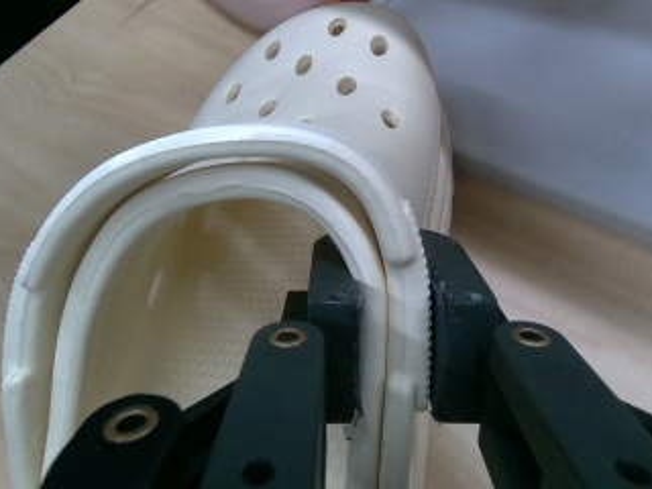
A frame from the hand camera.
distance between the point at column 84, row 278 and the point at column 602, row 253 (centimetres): 18.8
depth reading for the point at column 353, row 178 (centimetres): 8.3
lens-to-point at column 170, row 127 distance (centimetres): 28.7
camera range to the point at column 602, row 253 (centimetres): 18.1
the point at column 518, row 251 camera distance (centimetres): 19.1
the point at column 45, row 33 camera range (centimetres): 38.6
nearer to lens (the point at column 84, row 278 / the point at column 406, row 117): point at column 84, row 278
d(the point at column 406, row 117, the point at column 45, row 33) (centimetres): 39.5
